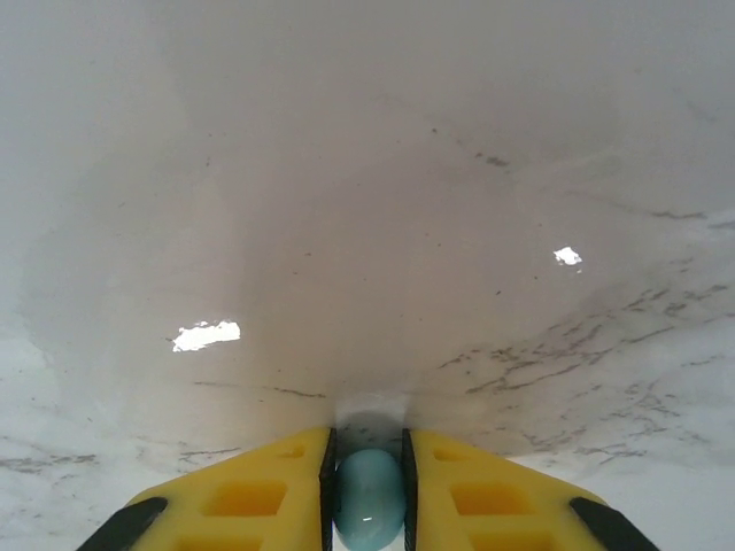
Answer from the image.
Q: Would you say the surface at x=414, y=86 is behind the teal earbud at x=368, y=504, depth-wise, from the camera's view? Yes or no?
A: No.
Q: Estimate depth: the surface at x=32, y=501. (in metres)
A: About 0.103 metres.
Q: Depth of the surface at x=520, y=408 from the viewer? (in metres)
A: About 0.085 metres.
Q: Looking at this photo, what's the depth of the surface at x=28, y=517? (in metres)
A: About 0.106 metres.
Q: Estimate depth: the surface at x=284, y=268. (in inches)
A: About 2.8 inches.
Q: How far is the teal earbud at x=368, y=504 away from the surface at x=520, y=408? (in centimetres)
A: About 3.4 centimetres.
